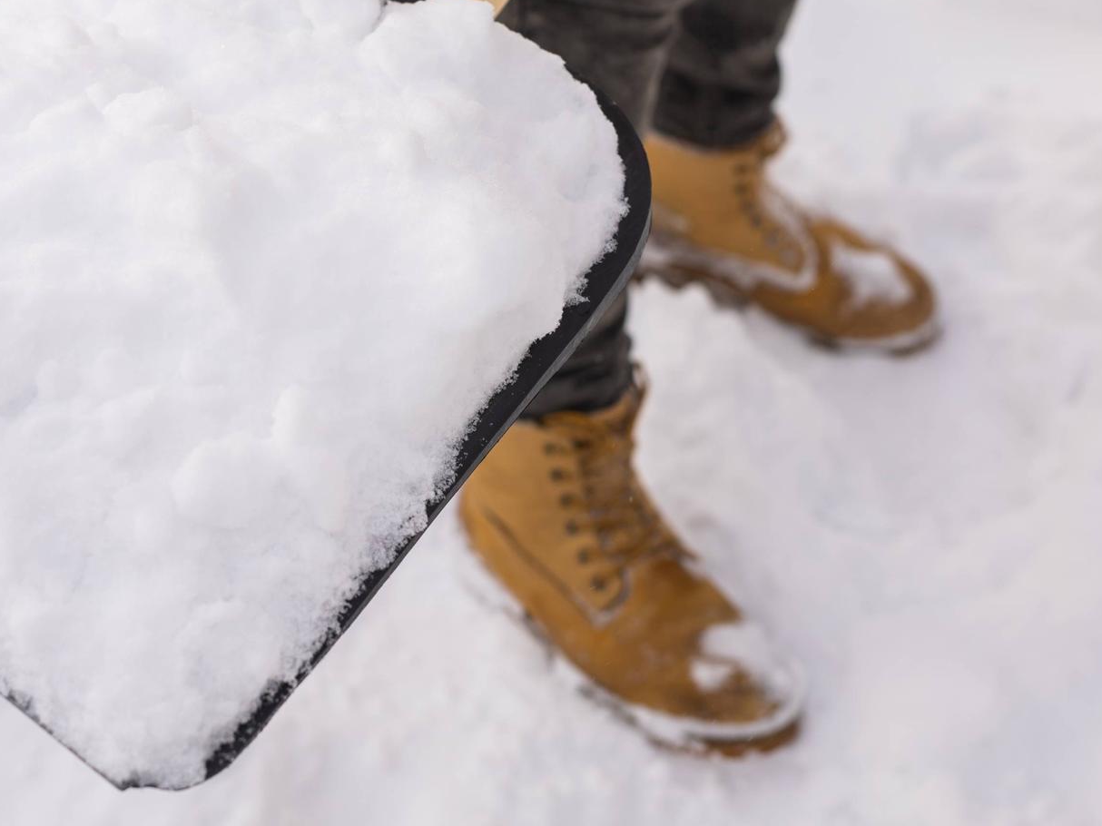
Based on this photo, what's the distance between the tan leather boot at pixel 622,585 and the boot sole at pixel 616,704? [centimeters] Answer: Around 7.8 cm, point to point.
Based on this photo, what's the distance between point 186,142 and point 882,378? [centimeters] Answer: Around 78.0 cm, point to point.
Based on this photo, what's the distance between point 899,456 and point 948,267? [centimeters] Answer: Around 21.5 cm, point to point.
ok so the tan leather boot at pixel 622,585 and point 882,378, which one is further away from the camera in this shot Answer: Farther: point 882,378
